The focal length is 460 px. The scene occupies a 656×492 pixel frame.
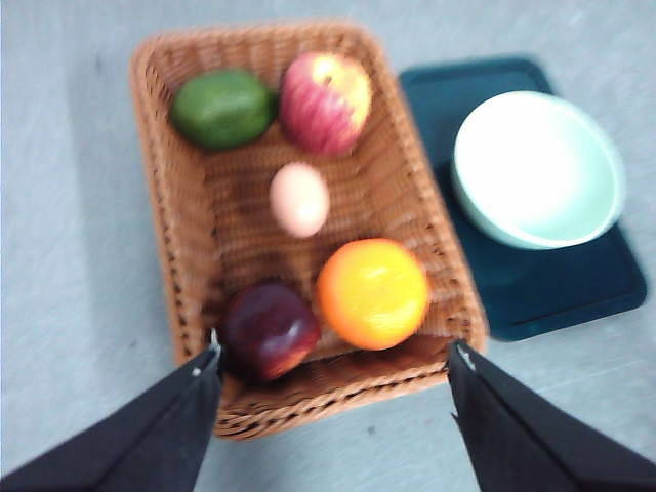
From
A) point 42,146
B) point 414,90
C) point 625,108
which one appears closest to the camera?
point 42,146

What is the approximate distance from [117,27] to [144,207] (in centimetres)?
18.2

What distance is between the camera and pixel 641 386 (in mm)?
386

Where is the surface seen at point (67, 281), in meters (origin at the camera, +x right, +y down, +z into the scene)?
(-0.200, 0.026, 0.343)

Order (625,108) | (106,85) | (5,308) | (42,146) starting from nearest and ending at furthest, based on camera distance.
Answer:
(5,308) → (42,146) → (106,85) → (625,108)

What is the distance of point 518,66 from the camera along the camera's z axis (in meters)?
0.477

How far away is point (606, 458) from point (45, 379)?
1.148 feet

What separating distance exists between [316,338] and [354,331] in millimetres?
25

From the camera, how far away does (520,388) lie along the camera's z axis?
0.328ft

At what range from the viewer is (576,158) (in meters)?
0.412

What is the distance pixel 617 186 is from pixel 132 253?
38.6 cm

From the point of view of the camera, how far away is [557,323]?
38.8 cm

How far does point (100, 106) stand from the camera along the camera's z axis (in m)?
0.394

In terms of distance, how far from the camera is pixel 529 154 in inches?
16.84

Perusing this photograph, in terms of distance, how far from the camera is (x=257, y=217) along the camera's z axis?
37.2 centimetres

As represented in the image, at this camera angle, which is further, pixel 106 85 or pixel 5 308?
pixel 106 85

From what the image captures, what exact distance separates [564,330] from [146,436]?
1.257 ft

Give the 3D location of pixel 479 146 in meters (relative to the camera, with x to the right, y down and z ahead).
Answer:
(0.121, -0.087, 0.409)

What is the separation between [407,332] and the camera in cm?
30.9

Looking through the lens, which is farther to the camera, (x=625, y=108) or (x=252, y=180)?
(x=625, y=108)

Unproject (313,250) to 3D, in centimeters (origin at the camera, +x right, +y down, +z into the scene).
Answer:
(-2.2, 0.4, 37.1)

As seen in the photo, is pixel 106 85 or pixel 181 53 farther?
pixel 106 85

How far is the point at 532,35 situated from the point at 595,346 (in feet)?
1.086
